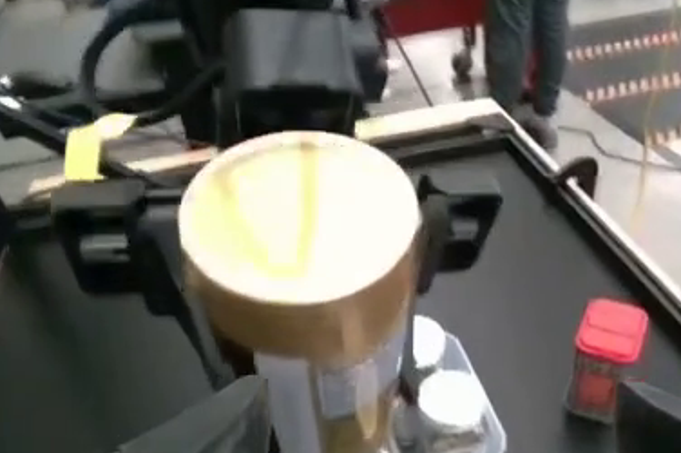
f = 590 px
the lone red box at (607, 352) left/right of gripper:
Right
the tan lid at (297, 203) left/right of gripper:
Left
the tan lid at (297, 203) vertical displacement from end effector boresight, wrist camera:
28 mm up
remaining gripper advance to the tan lid at (297, 203):
46 mm
fingertip plane to the lone red box at (607, 352):
318 mm
